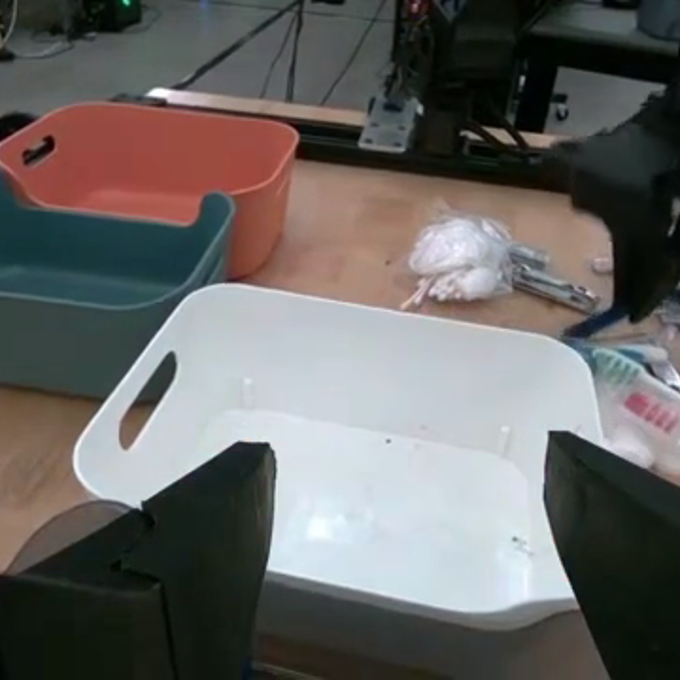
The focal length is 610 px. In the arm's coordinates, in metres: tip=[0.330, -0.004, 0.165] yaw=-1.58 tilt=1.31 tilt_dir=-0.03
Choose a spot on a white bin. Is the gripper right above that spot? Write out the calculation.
White bin: at (346, 444)
Going straight down, the gripper lands: below the image
Offset right in the image: about -0.001 m
Offset up in the image: about 0.164 m
Image right, in the arm's axes = (cos(yaw), sin(yaw)) = (cos(-1.58), sin(-1.58)) = (-0.009, -1.000)
Image up, in the arm's axes = (-sin(yaw), cos(yaw)) = (1.000, -0.009)
Move = offset right * image right + offset up * image up = -0.001 * (-0.009, -1.000) + 0.164 * (1.000, -0.009) = (0.164, 0.000) m
New position = tip + move = (0.330, -0.004) + (0.164, 0.000) = (0.494, -0.004) m
Distance to move = sqrt(0.164^2 + 0.000^2) = 0.164 m
Lined up (within 0.02 m)? 0.164 >= 0.02, so no
